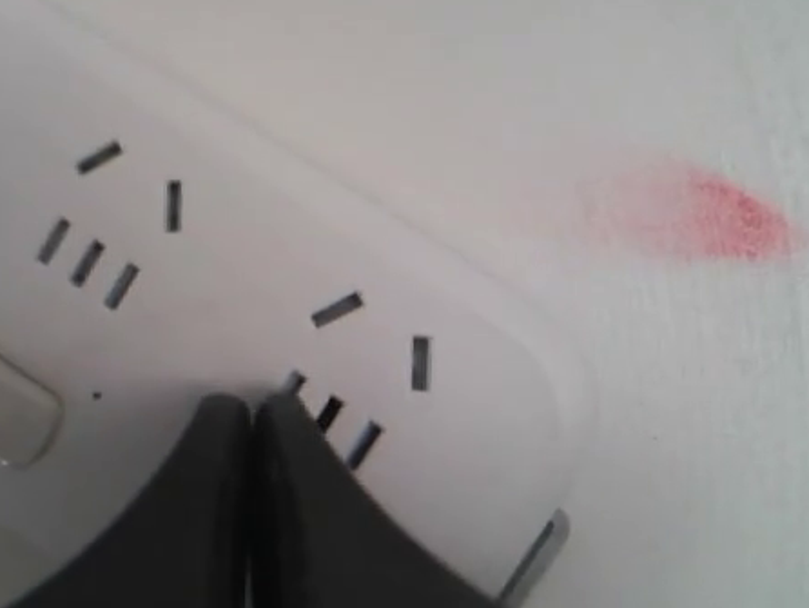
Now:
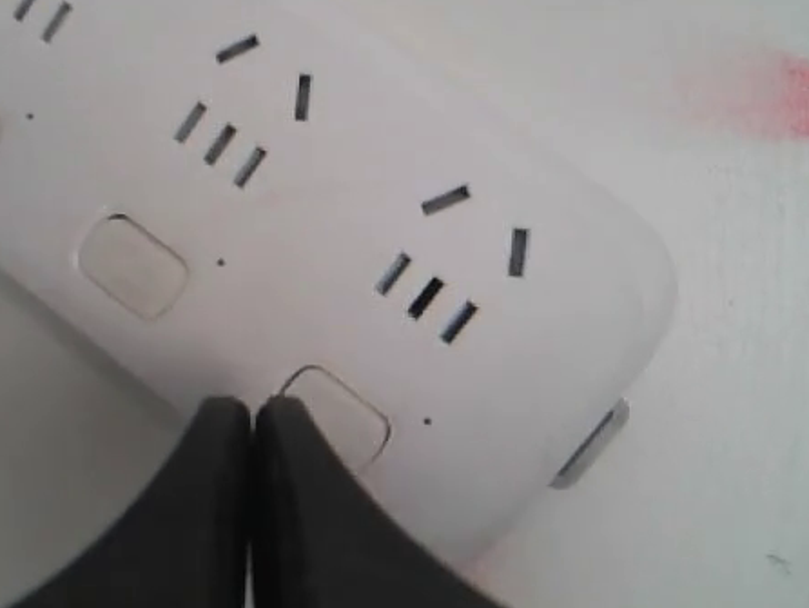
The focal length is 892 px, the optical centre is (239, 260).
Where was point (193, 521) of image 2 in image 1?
on the gripper
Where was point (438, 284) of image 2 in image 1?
[336, 404]
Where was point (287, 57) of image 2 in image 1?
[153, 163]
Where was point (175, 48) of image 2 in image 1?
[31, 161]
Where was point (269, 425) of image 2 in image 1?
on the gripper
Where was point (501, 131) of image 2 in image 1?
[389, 230]
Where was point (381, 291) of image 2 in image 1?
hidden
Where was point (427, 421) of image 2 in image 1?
hidden
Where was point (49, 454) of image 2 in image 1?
out of view
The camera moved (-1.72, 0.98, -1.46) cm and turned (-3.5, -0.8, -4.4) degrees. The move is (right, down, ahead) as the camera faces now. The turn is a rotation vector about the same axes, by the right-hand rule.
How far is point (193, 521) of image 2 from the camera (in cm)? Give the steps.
In image 1: it moves with the camera, so can't triangulate
Depth by eye ≈ 8.4 cm
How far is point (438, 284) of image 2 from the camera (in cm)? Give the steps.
In image 1: (336, 404)
Lens distortion: small
Without the rotation = (336, 404) rotated by (3.5, 0.8, 4.4) degrees = (339, 356)
Parallax in x = 339 - 438 = -99 px
Pixels from centre = 339 - 239 = 100 px
Depth = (focal length · move right - pixels from centre · move ahead) / parallax = (892 · (-1.72) - 100 · (-1.46)) / (-99) = (-1534.24 - (-146)) / (-99) = -1388.24 / (-99) = 14.0 cm
